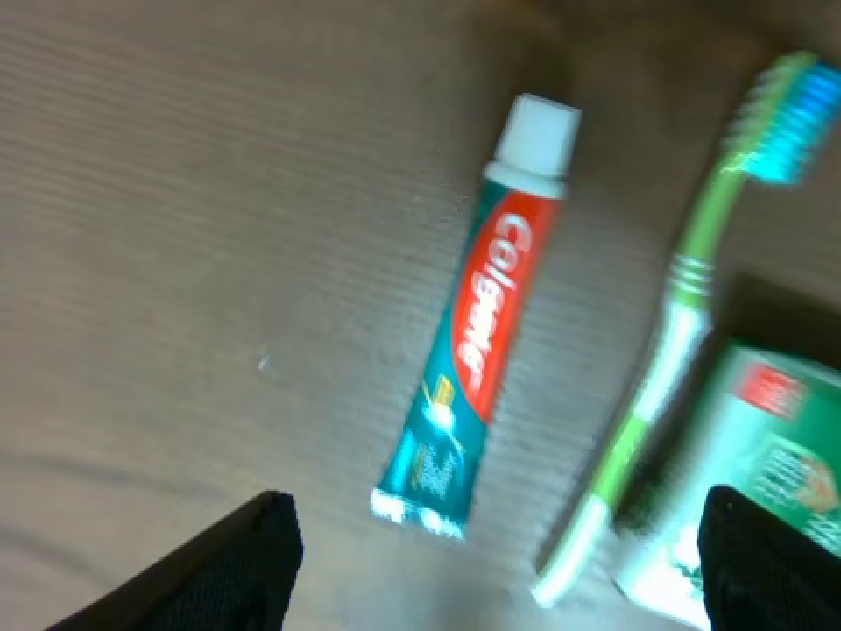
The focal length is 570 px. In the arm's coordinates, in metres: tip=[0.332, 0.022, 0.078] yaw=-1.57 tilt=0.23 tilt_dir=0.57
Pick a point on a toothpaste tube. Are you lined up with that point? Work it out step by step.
Toothpaste tube: pixel (423, 491)
Spot straight below the gripper: (517, 352)
Error right in the image ≈ -0.030 m
Error up in the image ≈ -0.049 m
Image right, in the arm's axes = (cos(yaw), sin(yaw)) = (cos(-1.57), sin(-1.57)) = (0.001, -1.000)
Image up, in the arm's axes = (-sin(yaw), cos(yaw)) = (1.000, 0.001)
Move = error right · image right + error up · image up = -0.030 · (0.001, -1.000) + (-0.049) · (1.000, 0.001) = (-0.049, 0.030) m
New position = tip + move = (0.332, 0.022) + (-0.049, 0.030) = (0.283, 0.052) m
Distance to move = √((-0.049)² + 0.030²) = 0.057 m
Lined up (within 0.02 m)? 0.057 ≥ 0.02, so no
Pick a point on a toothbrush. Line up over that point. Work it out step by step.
Toothbrush: pixel (801, 93)
Spot straight below the gripper: (517, 352)
Error right in the image ≈ 0.070 m
Error up in the image ≈ 0.075 m
Image right, in the arm's axes = (cos(yaw), sin(yaw)) = (cos(-1.57), sin(-1.57)) = (0.001, -1.000)
Image up, in the arm's axes = (-sin(yaw), cos(yaw)) = (1.000, 0.001)
Move = error right · image right + error up · image up = 0.070 · (0.001, -1.000) + 0.075 · (1.000, 0.001) = (0.075, -0.070) m
New position = tip + move = (0.332, 0.022) + (0.075, -0.070) = (0.407, -0.048) m
Distance to move = √(0.075² + (-0.070)²) = 0.103 m
Lined up before the move (within 0.02 m)? 0.103 ≥ 0.02, so no
